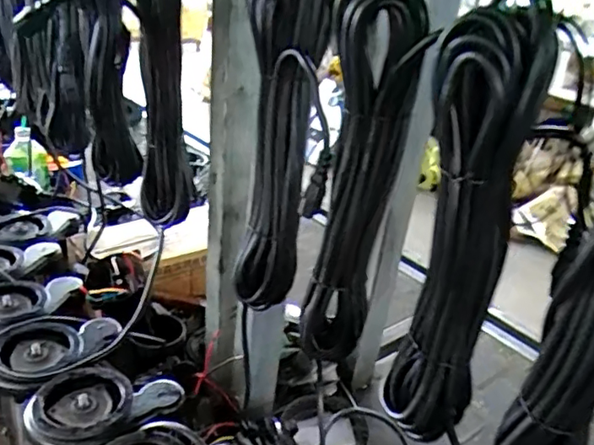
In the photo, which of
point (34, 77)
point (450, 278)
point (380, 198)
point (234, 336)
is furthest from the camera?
point (34, 77)

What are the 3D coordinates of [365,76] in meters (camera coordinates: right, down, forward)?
(0.054, -0.114, 0.448)

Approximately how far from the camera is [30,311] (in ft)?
2.655

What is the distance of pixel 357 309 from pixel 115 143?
473mm

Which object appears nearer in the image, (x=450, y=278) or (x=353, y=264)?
(x=450, y=278)

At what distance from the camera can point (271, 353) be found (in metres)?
0.830

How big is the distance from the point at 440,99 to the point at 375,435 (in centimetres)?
62.9

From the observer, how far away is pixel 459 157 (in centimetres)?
38.1

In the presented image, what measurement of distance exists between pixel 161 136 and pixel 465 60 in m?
0.462

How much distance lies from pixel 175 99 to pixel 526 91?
485 millimetres

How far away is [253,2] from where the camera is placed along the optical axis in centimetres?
53.5

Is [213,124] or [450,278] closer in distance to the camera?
[450,278]

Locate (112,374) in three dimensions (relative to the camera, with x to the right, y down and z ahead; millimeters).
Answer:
(-225, 186, 709)

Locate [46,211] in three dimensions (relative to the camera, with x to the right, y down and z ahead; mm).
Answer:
(-458, -19, 1060)

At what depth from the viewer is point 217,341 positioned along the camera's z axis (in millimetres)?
802

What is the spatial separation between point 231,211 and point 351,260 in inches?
9.08

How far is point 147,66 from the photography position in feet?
2.395

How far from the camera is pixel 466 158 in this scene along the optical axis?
1.234 ft

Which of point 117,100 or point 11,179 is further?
point 11,179

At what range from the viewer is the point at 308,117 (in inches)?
22.37

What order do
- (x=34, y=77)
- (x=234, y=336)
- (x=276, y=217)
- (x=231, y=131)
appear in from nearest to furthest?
(x=276, y=217) → (x=231, y=131) → (x=234, y=336) → (x=34, y=77)

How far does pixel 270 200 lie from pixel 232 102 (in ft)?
0.457

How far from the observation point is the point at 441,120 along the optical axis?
0.378m
